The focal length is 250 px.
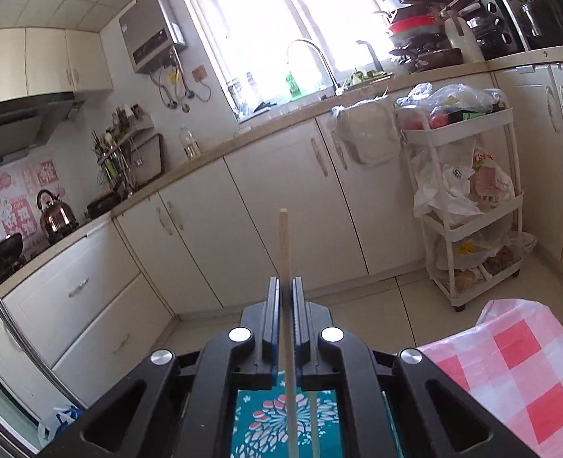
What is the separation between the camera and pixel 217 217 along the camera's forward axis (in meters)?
1.035

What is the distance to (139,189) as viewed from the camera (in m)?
1.445

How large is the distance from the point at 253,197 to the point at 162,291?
2.701ft

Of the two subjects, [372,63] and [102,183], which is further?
[102,183]

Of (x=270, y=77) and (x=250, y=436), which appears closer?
(x=250, y=436)

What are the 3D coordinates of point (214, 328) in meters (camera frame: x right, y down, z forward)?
(-0.352, 0.522, 1.222)

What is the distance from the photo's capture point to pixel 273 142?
86.6 centimetres

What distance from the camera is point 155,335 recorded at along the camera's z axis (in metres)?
1.188

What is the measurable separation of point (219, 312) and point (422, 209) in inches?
43.38

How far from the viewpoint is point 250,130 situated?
86.1 cm

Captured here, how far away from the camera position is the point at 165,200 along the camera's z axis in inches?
41.15

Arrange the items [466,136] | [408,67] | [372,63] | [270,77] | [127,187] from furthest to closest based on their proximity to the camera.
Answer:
[127,187] > [270,77] > [372,63] > [408,67] > [466,136]

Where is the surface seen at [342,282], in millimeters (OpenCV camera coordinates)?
(266, 234, 1065)

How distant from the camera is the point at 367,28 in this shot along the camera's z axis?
3.453 ft

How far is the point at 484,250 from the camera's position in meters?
0.638

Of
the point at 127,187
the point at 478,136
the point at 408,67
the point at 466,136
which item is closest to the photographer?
the point at 466,136

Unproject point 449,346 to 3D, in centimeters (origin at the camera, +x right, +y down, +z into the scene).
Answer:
(21.6, 15.4, 24.6)

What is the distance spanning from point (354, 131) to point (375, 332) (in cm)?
69.4

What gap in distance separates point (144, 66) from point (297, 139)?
3.907 ft

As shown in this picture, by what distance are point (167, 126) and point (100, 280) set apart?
3.409 feet

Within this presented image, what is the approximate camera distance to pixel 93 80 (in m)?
1.178

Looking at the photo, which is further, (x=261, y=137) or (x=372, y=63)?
(x=372, y=63)

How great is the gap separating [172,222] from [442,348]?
111.6cm
